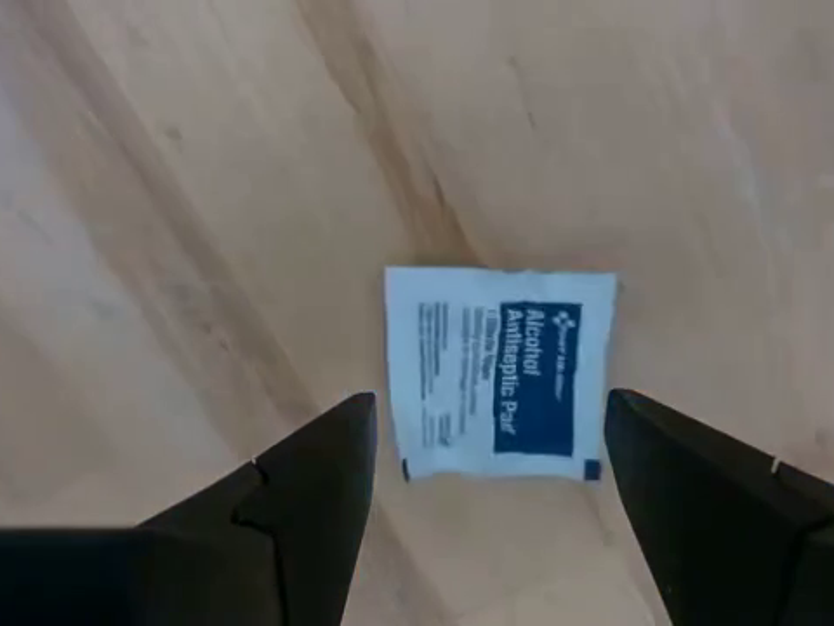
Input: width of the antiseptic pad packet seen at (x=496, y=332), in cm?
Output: Around 4.7 centimeters
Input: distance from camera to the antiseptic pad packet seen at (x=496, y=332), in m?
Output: Around 0.119 meters
